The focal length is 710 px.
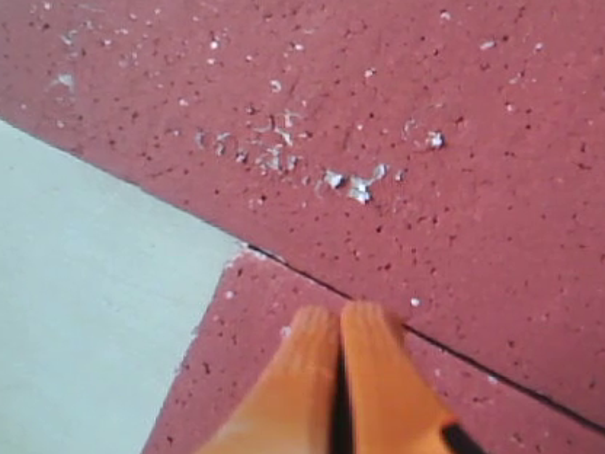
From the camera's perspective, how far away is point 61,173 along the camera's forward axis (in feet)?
0.916

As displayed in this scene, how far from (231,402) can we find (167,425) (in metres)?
0.021

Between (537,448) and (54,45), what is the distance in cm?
18.0

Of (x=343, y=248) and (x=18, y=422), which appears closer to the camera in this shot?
(x=343, y=248)

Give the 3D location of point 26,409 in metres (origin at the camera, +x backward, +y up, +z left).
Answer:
(-0.286, -0.068, 0.103)

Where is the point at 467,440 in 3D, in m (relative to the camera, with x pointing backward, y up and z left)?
(-0.079, -0.023, -0.018)

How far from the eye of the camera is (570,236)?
0.180m

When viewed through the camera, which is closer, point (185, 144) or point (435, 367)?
point (435, 367)

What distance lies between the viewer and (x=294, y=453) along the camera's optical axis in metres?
0.076

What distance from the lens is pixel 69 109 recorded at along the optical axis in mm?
222

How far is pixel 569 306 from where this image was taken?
0.181 meters

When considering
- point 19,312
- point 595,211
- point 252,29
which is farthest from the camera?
point 19,312

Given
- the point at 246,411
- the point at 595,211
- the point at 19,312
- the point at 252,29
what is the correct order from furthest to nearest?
the point at 19,312 > the point at 252,29 > the point at 595,211 > the point at 246,411

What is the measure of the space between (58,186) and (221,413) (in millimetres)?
120

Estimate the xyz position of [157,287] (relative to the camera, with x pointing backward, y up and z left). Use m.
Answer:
(-0.269, -0.022, 0.053)

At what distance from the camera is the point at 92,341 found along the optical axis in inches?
10.93

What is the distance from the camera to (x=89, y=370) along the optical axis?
0.913 ft

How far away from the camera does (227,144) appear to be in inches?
8.18

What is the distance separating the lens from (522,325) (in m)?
0.185

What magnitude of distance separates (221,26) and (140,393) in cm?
14.0

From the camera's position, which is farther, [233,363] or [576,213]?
[233,363]

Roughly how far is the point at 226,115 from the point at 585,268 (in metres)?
0.107
